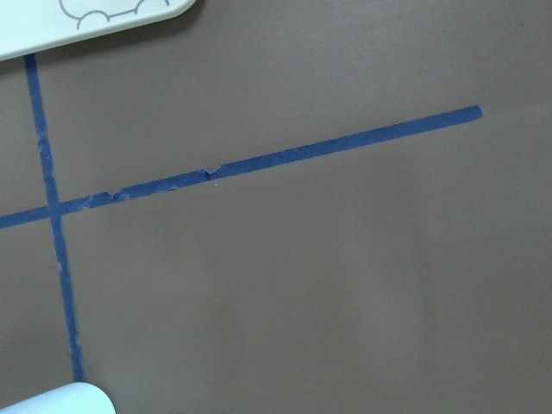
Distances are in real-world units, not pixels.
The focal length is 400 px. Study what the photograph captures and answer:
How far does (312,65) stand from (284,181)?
86 millimetres

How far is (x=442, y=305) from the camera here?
26.8 cm

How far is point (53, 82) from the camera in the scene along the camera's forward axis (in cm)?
32.0

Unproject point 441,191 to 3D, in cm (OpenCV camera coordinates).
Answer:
(11.2, -1.0, 27.2)

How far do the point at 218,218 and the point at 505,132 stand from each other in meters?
0.21

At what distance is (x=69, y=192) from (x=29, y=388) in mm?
156

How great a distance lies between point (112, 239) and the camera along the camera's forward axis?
12.04 inches

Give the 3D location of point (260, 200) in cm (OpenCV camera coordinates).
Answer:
(-1.2, -0.4, 29.0)

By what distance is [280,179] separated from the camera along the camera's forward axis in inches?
11.36

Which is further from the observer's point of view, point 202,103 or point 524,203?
point 202,103

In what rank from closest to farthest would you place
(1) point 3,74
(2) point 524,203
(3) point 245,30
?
(2) point 524,203 → (3) point 245,30 → (1) point 3,74

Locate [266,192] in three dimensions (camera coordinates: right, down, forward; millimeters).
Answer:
(-7, -9, 290)

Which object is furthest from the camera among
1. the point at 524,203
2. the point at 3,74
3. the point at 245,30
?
the point at 3,74

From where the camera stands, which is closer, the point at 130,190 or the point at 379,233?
the point at 379,233

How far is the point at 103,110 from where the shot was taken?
31.2 cm

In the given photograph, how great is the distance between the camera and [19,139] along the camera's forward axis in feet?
1.06

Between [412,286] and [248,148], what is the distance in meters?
0.15

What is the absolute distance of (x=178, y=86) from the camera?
30.4cm

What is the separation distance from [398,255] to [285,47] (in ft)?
0.56

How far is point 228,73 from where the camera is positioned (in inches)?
11.75

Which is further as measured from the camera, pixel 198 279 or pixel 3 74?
pixel 3 74

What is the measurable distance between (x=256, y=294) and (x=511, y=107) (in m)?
0.22

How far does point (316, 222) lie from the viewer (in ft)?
0.93
